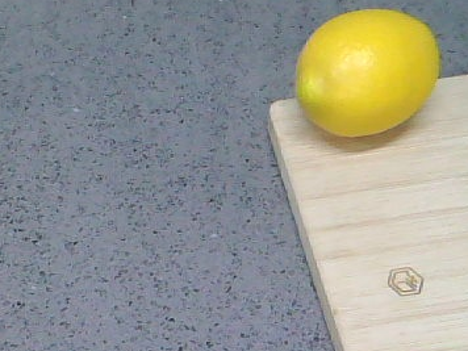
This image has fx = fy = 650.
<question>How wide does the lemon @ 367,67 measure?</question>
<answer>approx. 7.4 centimeters</answer>
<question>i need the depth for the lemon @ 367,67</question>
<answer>approx. 32.6 centimeters</answer>
